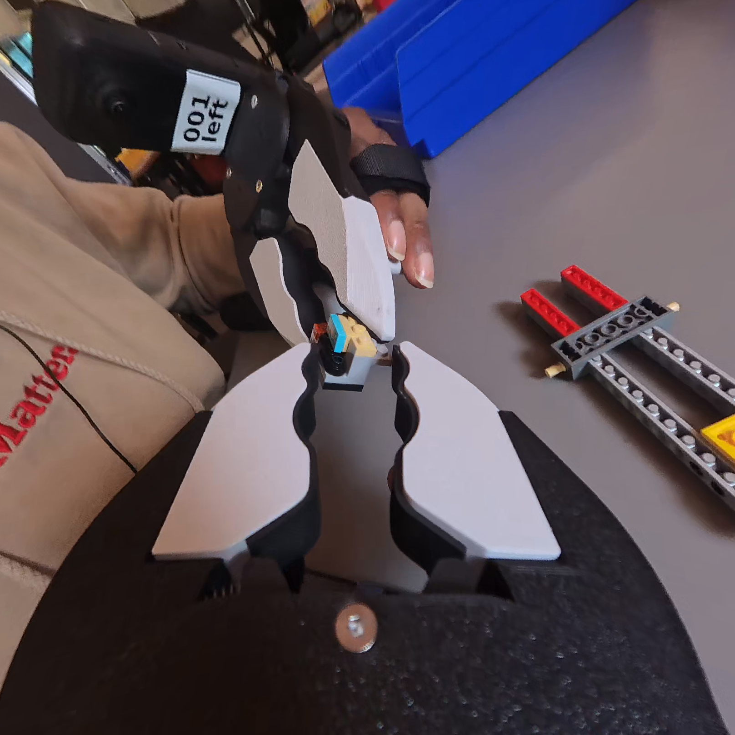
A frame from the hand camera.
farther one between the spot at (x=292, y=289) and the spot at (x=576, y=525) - The spot at (x=292, y=289).
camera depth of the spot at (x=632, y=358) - 7 in.
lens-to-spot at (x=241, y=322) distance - 14 in.
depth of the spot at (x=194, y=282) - 14 in.
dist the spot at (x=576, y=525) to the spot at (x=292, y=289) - 6 in.
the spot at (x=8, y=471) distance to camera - 7 in.
